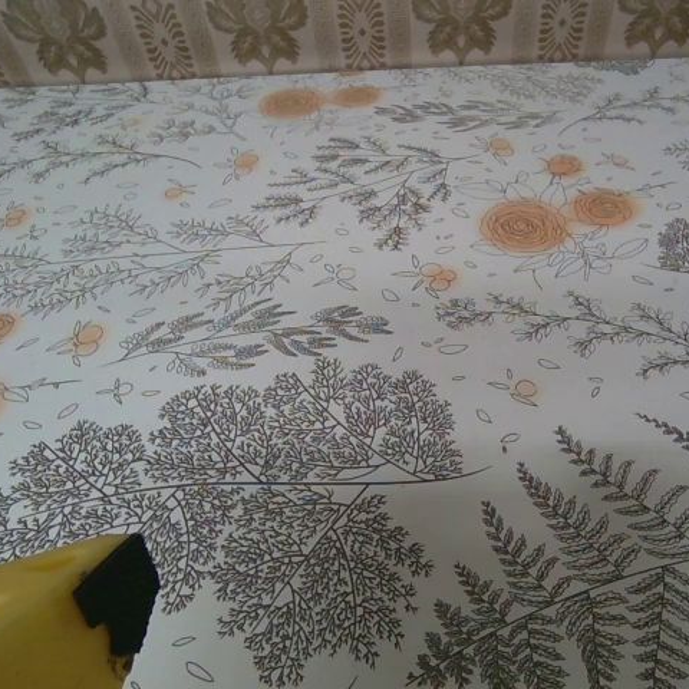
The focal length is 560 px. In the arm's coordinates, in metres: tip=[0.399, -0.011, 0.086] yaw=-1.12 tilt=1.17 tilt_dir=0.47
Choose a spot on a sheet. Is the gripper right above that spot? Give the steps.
Sheet: pixel (425, 355)
Where the gripper would land: (438, 663)
Offset right in the picture ≈ -0.003 m
Offset up in the picture ≈ 0.105 m
Picture right, in the arm's axes = (cos(yaw), sin(yaw)) = (cos(-1.12), sin(-1.12)) = (0.436, -0.900)
Picture up, in the arm's axes = (-sin(yaw), cos(yaw)) = (0.900, 0.436)
Move = offset right · picture right + offset up · picture up = -0.003 · (0.436, -0.900) + 0.105 · (0.900, 0.436) = (0.093, 0.048) m
New position = tip + move = (0.399, -0.011) + (0.093, 0.048) = (0.492, 0.037) m
Distance to move = √(0.093² + 0.048²) = 0.105 m
Lined up (within 0.02 m)? 0.105 ≥ 0.02, so no
